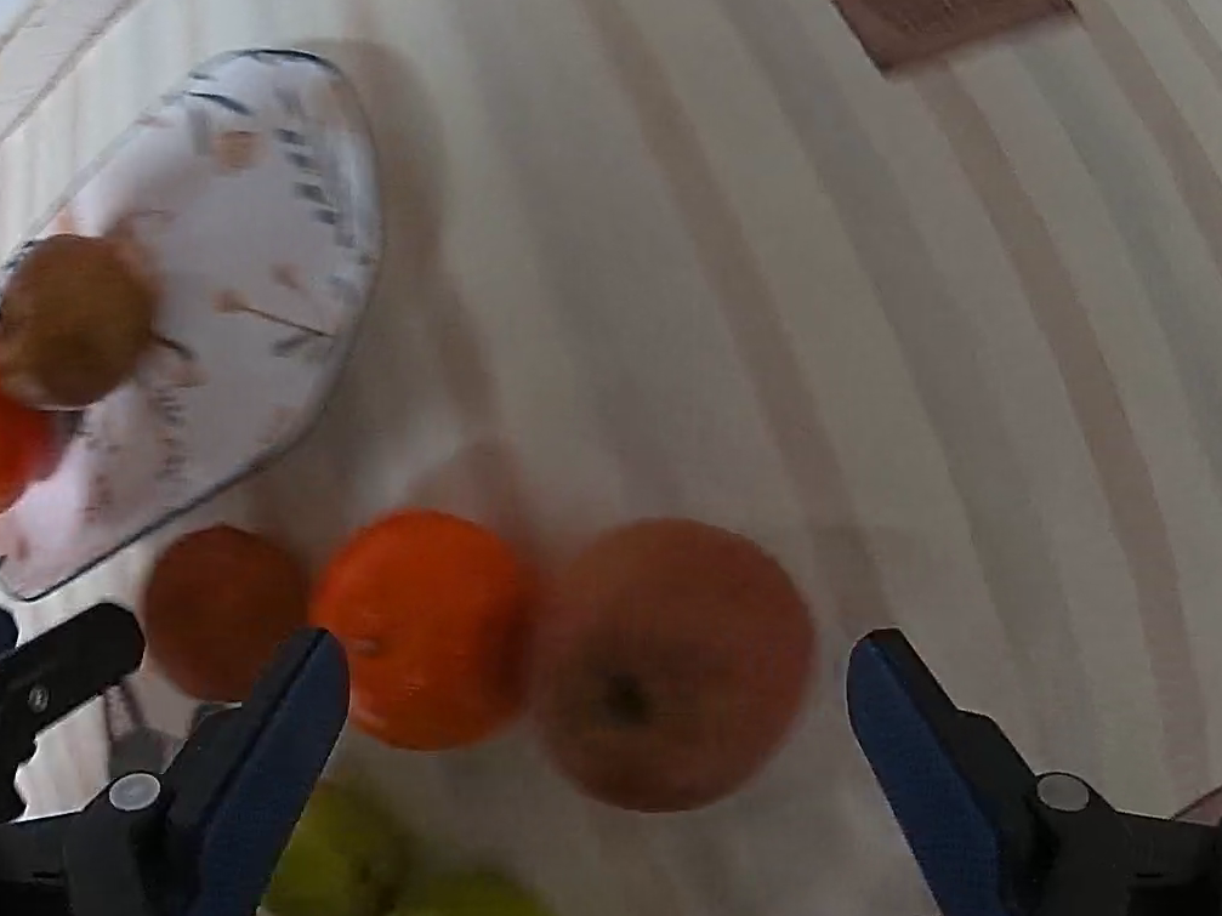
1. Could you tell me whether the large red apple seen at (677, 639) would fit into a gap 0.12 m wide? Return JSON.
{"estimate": true}
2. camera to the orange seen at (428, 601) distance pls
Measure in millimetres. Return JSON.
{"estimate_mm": 168}
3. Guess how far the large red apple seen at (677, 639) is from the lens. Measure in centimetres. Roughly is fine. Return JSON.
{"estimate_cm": 14}
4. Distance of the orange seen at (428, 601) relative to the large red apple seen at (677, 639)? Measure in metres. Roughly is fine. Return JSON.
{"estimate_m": 0.06}
